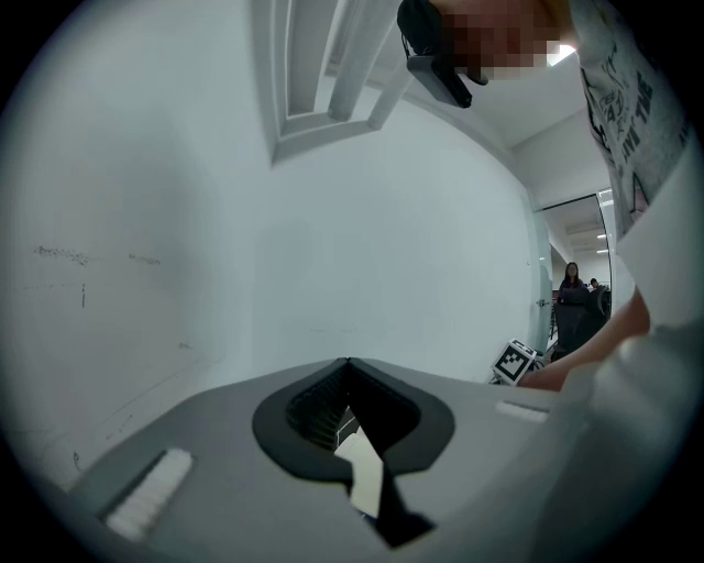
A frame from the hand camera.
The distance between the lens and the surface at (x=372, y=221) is 73.9 cm.
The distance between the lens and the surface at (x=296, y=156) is 65.0 cm.
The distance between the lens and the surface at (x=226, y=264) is 37.3 cm.
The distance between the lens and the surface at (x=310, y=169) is 66.8 cm.
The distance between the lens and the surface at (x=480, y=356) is 94.3 cm.
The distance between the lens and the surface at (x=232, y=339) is 41.6 cm.
